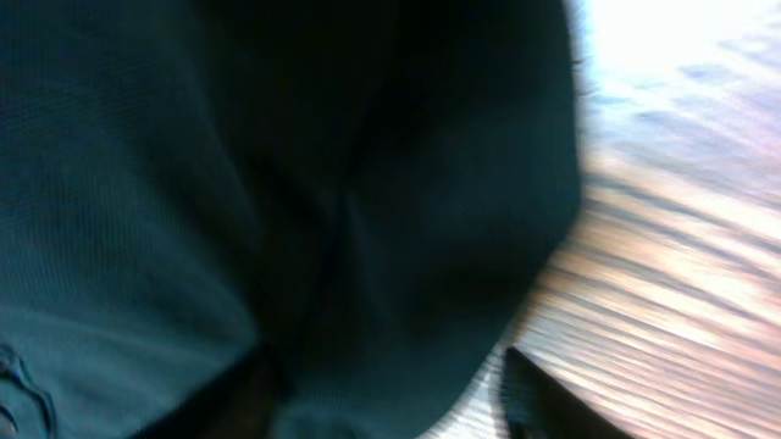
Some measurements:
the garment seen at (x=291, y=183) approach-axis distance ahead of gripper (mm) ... 8
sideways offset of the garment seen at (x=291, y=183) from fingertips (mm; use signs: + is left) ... 20
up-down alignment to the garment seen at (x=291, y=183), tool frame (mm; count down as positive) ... -42
